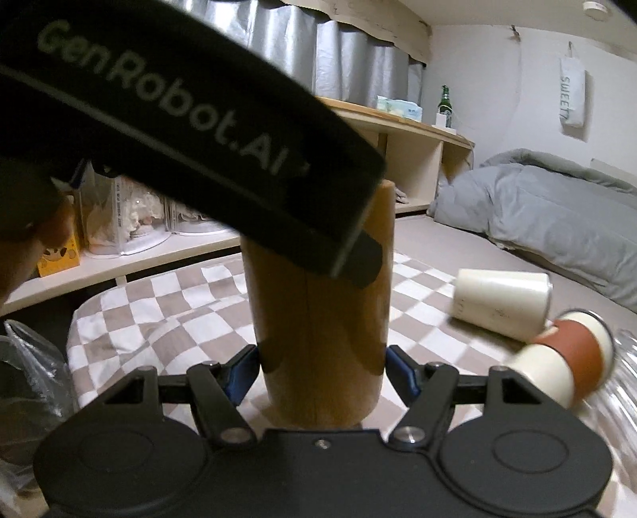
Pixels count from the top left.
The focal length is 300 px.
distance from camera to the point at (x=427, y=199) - 1.056 m
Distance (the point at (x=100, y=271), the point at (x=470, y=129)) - 1.449 m
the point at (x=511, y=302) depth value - 0.253 m
